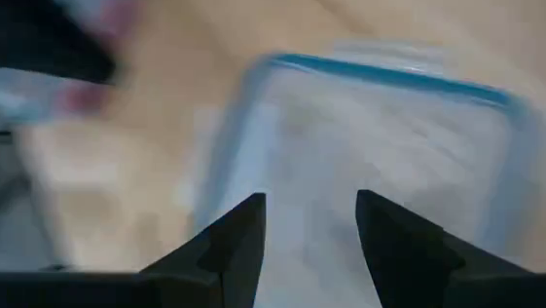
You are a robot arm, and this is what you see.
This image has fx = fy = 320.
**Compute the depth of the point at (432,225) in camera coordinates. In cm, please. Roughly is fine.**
Roughly 7 centimetres from the viewpoint.

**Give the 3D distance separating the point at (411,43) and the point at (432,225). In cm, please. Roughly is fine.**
They're about 22 centimetres apart.

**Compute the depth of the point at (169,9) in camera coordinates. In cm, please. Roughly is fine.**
The camera is 39 centimetres from the point at (169,9).

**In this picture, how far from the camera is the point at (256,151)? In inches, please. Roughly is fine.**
The camera is 12 inches from the point at (256,151).

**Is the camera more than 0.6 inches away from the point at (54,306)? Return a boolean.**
True

